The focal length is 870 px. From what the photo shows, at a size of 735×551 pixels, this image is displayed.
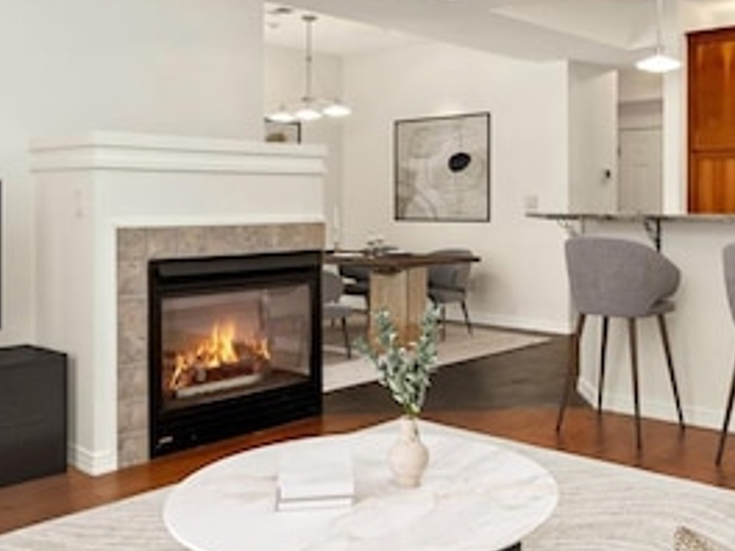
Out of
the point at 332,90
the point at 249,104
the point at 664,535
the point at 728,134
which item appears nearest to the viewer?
the point at 664,535

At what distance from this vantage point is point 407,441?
252cm

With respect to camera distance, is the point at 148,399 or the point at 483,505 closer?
the point at 483,505

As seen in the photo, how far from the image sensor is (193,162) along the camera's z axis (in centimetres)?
429

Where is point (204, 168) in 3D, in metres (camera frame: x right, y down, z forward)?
(-0.78, -0.53, 4.34)

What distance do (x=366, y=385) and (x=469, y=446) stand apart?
9.01 ft

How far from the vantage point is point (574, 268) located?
4220 mm

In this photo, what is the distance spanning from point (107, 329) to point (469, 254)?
4.20 metres

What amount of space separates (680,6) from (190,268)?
14.0 ft

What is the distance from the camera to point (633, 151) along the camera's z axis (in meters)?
8.83

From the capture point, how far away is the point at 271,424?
15.3 ft

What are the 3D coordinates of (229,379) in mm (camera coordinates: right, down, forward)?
(-675, 513, 4609)

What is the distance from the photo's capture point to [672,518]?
3142 mm

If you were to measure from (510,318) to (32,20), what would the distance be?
499cm

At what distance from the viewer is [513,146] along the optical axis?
789cm

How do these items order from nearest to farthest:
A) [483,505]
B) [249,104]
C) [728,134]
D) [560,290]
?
[483,505] → [249,104] → [728,134] → [560,290]

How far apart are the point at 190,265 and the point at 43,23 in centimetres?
138

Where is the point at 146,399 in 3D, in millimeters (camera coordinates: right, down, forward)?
(-983, 547, 4188)

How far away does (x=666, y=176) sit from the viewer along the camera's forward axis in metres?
6.59

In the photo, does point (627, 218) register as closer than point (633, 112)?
Yes

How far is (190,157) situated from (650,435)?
8.60 feet

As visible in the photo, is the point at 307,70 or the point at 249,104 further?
the point at 307,70

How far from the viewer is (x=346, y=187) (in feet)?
31.2
